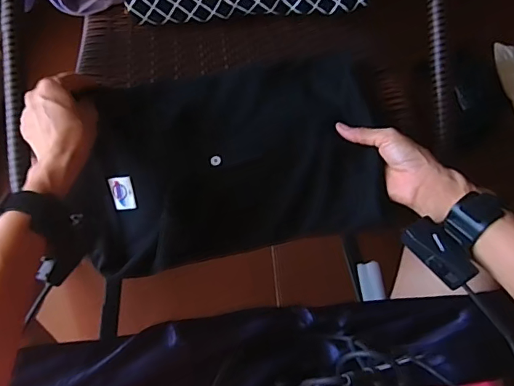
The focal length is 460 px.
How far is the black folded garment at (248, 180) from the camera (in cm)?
55.7
